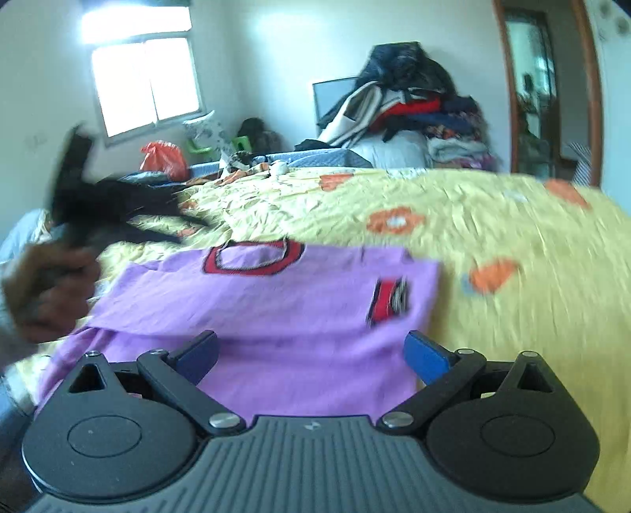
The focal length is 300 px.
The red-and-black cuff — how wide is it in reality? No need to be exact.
4 cm
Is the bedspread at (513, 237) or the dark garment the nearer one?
the bedspread
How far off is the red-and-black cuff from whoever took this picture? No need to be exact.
28 cm
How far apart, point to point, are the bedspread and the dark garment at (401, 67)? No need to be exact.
183 cm
